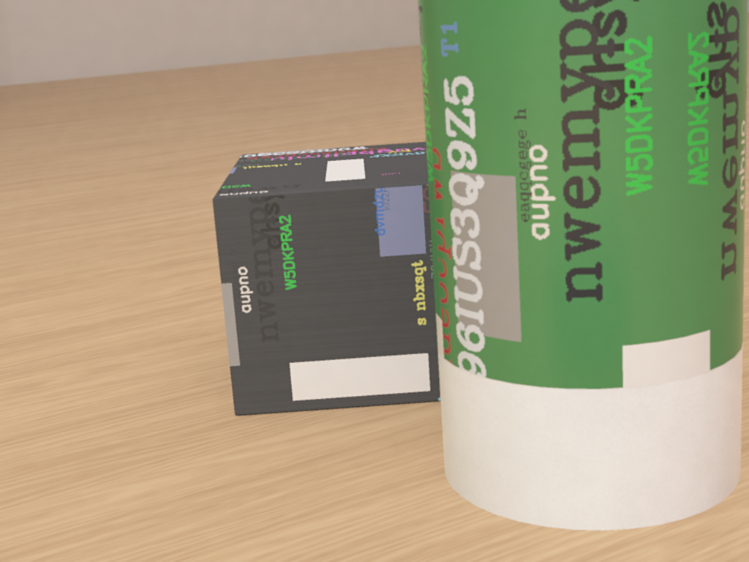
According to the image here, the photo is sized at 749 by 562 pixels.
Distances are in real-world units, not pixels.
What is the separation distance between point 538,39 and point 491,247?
0.055 metres

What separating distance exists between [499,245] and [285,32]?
2.542 metres

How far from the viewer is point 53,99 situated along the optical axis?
6.357ft

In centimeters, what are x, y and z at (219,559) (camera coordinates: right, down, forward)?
(-4.1, 7.4, 30.0)

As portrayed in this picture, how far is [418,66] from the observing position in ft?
6.971

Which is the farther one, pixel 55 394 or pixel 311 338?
pixel 55 394

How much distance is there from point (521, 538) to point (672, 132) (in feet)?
0.370

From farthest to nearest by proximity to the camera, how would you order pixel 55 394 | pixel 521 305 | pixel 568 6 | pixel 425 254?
pixel 55 394
pixel 425 254
pixel 521 305
pixel 568 6

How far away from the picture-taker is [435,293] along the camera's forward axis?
326 mm

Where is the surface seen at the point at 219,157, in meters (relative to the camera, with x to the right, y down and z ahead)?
(-0.147, -0.117, 1.073)

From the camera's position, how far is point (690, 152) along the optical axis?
0.280m

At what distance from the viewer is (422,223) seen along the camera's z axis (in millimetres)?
385

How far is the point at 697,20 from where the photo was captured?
0.273 m

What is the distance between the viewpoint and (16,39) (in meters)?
2.429

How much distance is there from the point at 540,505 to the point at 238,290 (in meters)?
0.138

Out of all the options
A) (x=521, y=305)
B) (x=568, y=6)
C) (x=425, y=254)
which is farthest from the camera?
(x=425, y=254)

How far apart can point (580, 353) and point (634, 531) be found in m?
0.051

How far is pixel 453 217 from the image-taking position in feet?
0.993

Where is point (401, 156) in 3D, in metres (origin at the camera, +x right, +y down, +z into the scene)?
(0.011, -0.049, 0.443)

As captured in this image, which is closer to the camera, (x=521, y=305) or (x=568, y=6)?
(x=568, y=6)

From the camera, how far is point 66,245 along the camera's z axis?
718 mm

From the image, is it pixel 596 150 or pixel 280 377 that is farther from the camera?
pixel 280 377
